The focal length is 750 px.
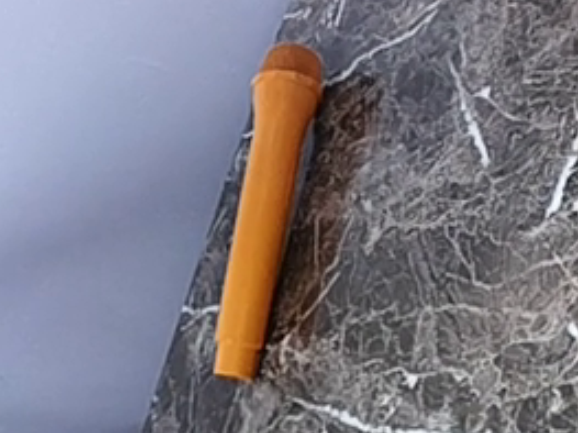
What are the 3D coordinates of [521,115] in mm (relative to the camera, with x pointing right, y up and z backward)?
(101, 45, -317)

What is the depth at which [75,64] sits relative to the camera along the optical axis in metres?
0.660

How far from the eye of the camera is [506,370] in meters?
0.272

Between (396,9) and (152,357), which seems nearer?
(396,9)

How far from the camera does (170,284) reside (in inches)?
27.37

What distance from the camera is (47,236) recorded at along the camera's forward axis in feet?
2.142

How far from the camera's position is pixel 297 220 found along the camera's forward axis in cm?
49.8

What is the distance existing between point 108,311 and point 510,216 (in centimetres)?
46.1

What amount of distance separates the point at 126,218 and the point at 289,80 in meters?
0.248

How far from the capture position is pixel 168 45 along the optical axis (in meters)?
0.690

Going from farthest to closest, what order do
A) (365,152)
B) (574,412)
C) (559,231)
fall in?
(365,152) > (559,231) > (574,412)

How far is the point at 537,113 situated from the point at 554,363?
0.369ft

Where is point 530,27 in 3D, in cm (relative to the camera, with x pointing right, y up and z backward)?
(11.2, 8.9, -33.3)

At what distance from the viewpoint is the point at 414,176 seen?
38.2 centimetres

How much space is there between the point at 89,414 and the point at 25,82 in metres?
0.312

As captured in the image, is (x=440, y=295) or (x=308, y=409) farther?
(x=308, y=409)

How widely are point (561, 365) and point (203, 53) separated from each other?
0.529 meters

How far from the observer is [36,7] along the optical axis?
645mm

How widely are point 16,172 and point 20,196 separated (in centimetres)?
2.2

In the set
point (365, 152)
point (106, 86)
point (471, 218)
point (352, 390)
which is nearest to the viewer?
point (471, 218)

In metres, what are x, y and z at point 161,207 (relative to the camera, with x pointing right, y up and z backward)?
(-0.118, 0.009, -0.691)

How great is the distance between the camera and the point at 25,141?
64.4 centimetres

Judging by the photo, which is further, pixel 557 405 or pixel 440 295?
pixel 440 295
